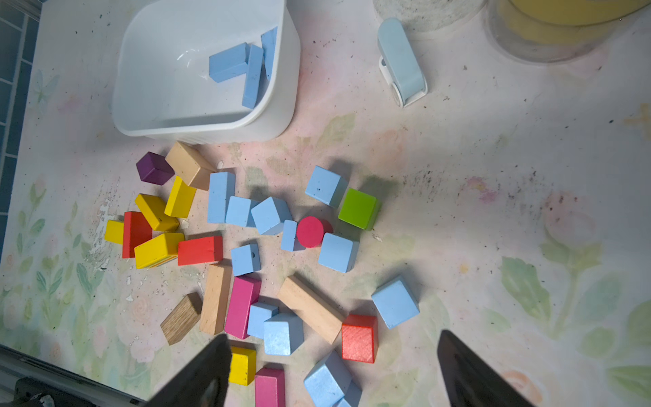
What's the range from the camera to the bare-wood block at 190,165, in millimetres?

Maybe 293mm.

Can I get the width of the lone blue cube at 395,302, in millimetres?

I'd say 30mm.

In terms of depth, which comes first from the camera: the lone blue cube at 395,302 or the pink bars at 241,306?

The nearer one is the lone blue cube.

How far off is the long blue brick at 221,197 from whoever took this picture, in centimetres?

The camera is 29.0cm from the long blue brick at 221,197.

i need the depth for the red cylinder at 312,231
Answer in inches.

Estimated at 9.0in.

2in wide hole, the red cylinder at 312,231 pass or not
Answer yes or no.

Yes

